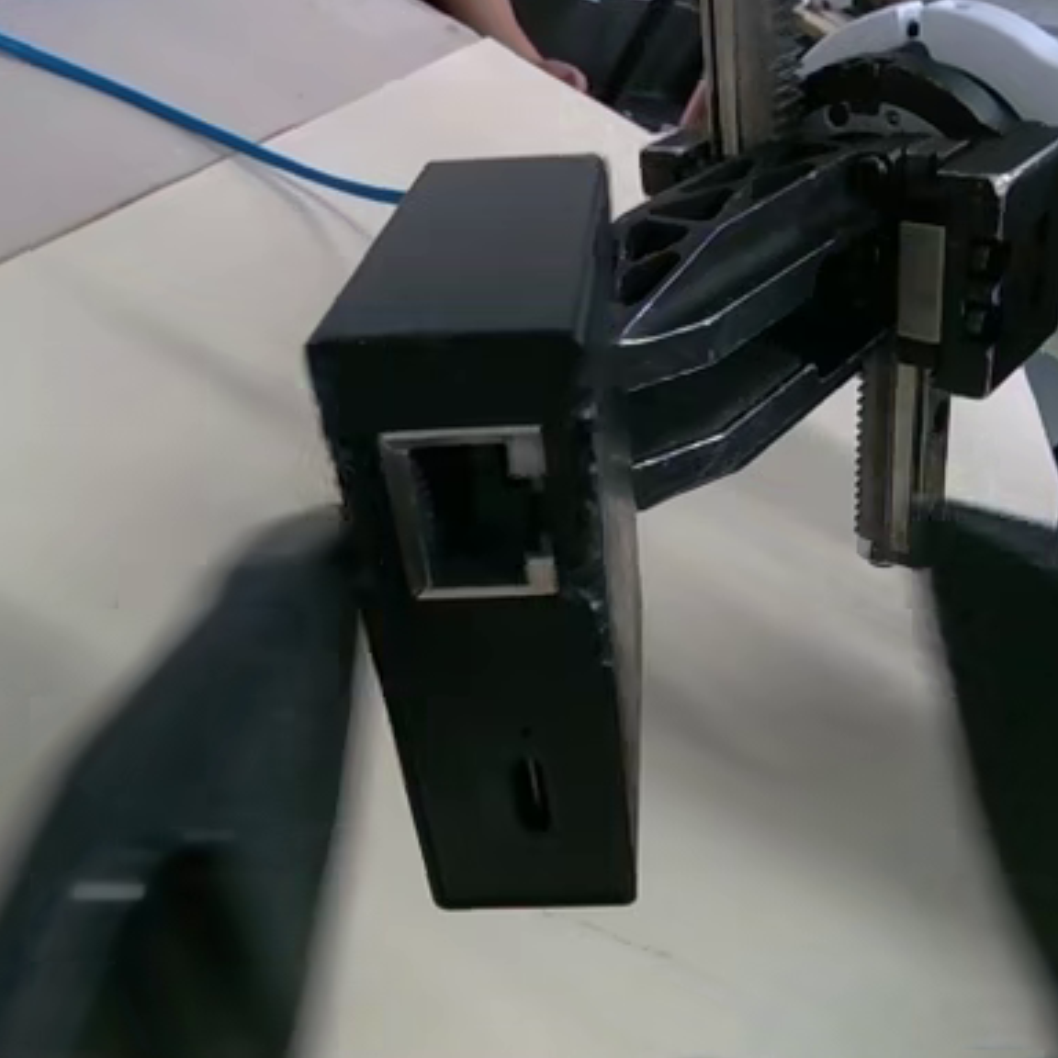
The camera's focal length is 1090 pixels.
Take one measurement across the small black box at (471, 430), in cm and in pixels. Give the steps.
Physical size: about 7.8 cm
Edges: (448, 163), (513, 904)
Size in pixels = sqrt((513 - 448)^2 + (904 - 163)^2) = 744 px
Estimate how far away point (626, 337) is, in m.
0.117
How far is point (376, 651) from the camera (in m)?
0.095
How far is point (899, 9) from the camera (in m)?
0.180
